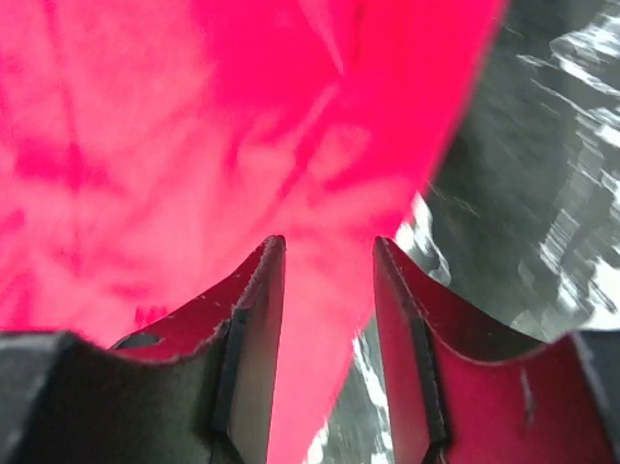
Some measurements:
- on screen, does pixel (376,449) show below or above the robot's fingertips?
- below
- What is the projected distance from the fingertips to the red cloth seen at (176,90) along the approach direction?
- 3.0 inches
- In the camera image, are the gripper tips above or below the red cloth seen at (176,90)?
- below
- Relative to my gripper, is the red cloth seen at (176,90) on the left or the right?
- left
